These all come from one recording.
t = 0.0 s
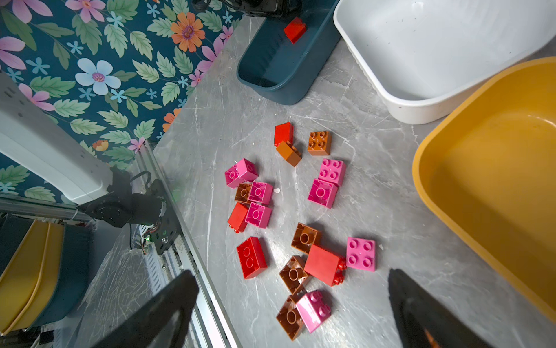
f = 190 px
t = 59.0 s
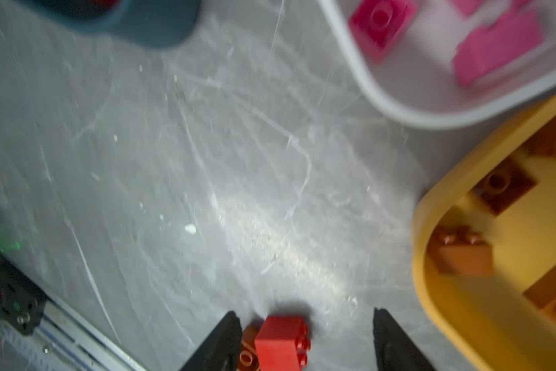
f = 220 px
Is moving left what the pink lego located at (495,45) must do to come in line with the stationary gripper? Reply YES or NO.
YES
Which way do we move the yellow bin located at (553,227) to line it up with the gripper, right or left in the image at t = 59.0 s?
left
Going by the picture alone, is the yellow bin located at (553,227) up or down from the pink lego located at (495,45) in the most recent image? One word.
down
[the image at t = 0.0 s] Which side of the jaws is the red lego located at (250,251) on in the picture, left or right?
left
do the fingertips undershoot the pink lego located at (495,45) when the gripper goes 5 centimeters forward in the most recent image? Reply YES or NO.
YES
